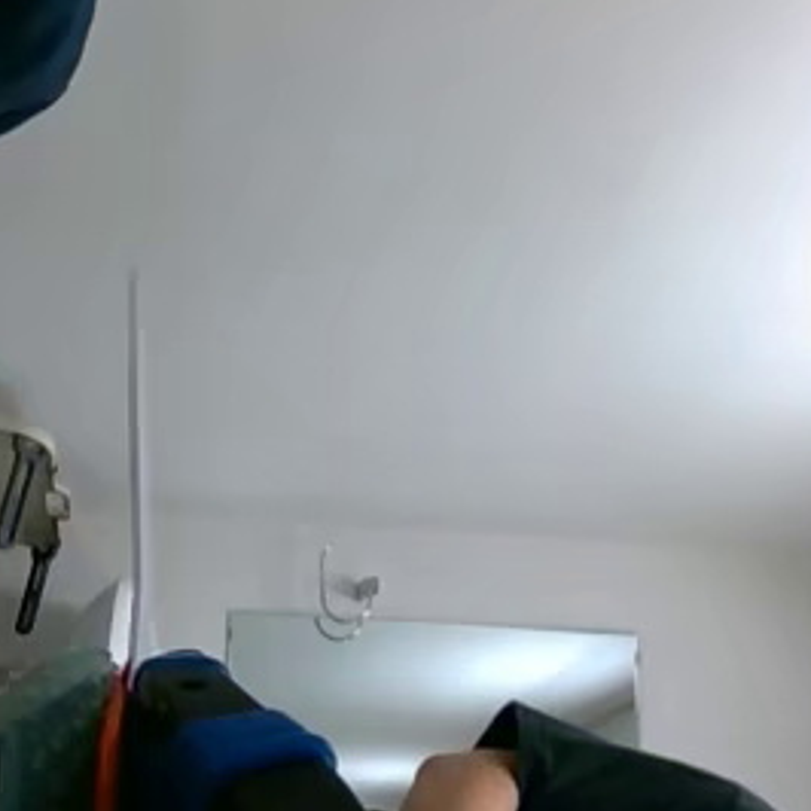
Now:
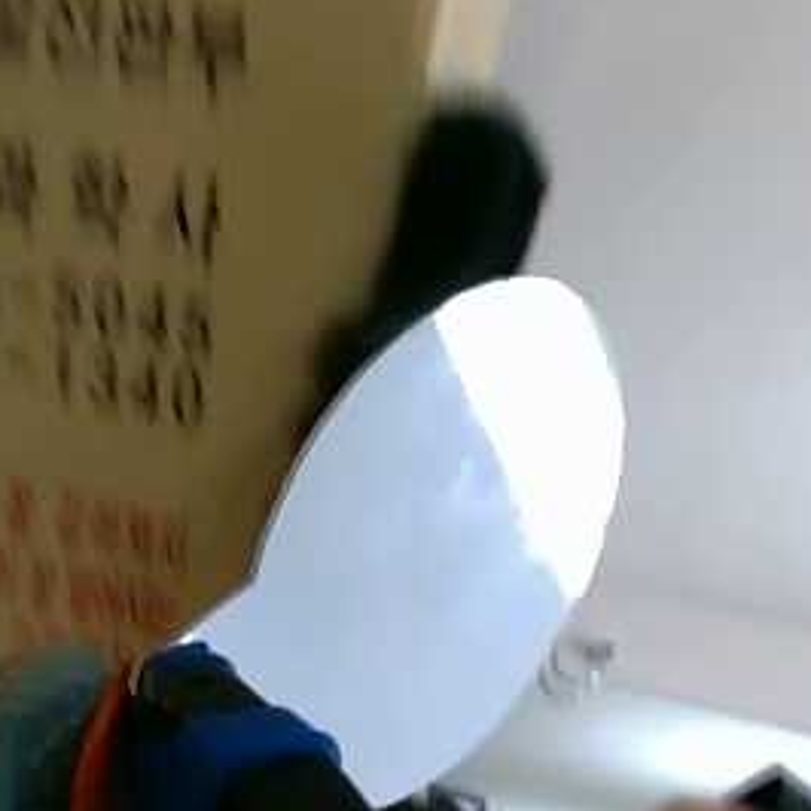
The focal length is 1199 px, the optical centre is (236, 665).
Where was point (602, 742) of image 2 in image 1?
[381, 674]
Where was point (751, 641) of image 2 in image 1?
[501, 555]
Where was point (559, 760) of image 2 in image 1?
[345, 697]
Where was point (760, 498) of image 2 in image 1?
[480, 418]
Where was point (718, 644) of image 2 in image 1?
[471, 563]
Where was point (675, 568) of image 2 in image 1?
[419, 498]
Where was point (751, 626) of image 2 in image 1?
[498, 541]
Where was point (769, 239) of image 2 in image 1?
[435, 171]
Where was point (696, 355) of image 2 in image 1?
[393, 291]
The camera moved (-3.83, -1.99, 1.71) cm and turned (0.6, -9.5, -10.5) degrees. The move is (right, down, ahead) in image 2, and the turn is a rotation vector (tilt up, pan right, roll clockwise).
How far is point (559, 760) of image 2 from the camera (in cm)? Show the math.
Same point in image 1: (345, 697)
Lens distortion: small
Corrected for the turn = (345, 697) rotated by (-0.6, 9.5, 10.5) degrees = (540, 749)
Shift in x = 540 - 559 = -19 px
Pixels from centre = 540 - 236 = 304 px
Depth = (focal length * move right - pixels from centre * move ahead) / shift = (1199 * (-3.83) - 304 * 1.71) / (-19) = (-4592.17 - 519.84) / (-19) = -5112.01 / (-19) = 269.1 cm
